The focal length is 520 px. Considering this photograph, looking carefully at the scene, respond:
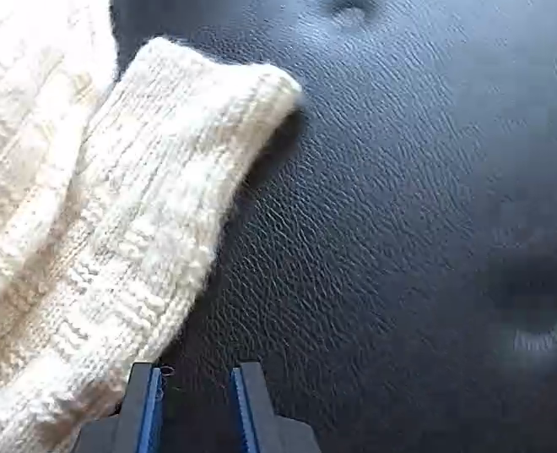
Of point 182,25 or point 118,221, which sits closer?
point 118,221

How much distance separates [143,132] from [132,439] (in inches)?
4.92

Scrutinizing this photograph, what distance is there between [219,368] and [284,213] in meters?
0.056

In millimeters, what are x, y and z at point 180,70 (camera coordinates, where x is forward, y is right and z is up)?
(197, -37, 61)

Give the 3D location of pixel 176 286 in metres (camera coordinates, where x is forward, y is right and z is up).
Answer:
(0.154, -0.030, -0.018)

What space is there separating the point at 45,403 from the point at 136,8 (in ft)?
0.745

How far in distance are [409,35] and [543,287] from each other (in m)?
0.117

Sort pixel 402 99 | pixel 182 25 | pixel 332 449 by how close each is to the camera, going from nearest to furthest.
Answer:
pixel 332 449
pixel 402 99
pixel 182 25

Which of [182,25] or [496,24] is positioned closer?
[496,24]

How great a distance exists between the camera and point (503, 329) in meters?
0.141

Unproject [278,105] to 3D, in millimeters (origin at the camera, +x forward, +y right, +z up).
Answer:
(179, 1, 42)

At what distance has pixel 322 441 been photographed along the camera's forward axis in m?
0.137

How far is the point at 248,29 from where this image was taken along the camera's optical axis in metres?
0.233

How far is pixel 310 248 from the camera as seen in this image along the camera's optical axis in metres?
0.170

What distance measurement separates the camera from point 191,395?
0.154m

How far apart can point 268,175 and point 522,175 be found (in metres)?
0.091

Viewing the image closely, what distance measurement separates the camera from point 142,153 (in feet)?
0.588

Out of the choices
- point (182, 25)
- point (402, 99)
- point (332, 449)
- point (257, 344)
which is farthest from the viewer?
point (182, 25)

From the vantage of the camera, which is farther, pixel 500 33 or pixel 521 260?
pixel 500 33

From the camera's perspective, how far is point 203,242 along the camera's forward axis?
159 mm

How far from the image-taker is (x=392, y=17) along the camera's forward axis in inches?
8.36

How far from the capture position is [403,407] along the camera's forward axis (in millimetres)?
137

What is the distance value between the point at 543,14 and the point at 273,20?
123mm
